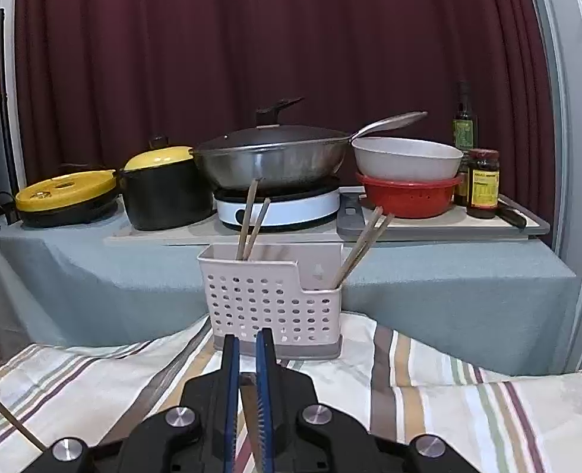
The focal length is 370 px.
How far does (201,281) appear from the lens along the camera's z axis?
2.047 ft

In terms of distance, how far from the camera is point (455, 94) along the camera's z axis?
933 millimetres

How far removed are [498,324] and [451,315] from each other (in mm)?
91

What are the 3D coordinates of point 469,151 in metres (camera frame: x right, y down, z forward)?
(0.348, -0.165, 0.631)

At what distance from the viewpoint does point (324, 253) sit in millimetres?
482

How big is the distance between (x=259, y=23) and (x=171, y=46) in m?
0.301

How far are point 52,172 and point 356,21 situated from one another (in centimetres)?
117.4

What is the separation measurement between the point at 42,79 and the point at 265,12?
0.853 meters

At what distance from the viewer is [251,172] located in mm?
617

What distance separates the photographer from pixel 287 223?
2.121 ft

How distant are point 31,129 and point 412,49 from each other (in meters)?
1.335

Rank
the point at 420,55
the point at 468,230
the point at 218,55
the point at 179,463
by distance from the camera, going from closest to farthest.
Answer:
the point at 179,463 → the point at 468,230 → the point at 420,55 → the point at 218,55

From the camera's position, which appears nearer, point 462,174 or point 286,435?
point 286,435

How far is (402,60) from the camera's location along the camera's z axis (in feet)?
3.034

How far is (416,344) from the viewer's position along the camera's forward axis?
537 mm

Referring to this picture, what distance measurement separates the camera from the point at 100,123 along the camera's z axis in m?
1.120

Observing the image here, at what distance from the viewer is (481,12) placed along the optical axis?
28.14 inches

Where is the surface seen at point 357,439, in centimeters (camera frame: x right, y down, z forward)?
(1.4, 4.0, 6.4)

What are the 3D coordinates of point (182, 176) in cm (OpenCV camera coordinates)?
(-23.0, -13.0, 74.6)

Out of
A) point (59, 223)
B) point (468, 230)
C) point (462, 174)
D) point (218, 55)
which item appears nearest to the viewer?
point (468, 230)

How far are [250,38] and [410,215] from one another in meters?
0.704

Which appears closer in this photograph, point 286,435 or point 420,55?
point 286,435

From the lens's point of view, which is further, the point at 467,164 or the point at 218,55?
the point at 218,55
